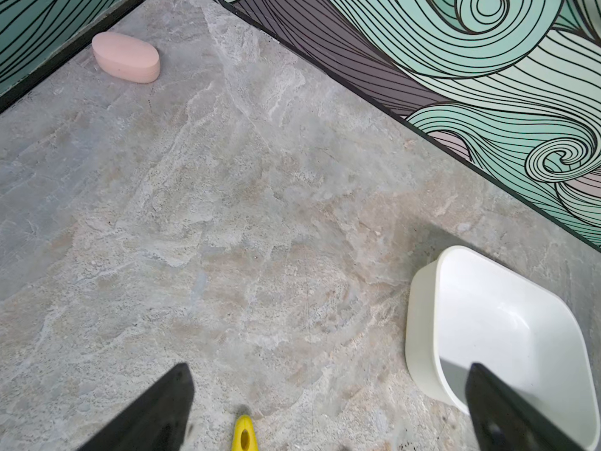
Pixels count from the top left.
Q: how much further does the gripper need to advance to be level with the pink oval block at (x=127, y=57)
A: 276 millimetres.
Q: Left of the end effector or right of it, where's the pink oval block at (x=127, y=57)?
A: Left.
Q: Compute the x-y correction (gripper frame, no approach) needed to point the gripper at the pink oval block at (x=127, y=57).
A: 215 millimetres to the left / 86 millimetres up.
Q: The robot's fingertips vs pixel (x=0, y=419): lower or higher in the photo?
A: Higher.
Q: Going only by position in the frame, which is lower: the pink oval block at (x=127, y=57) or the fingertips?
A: The fingertips.
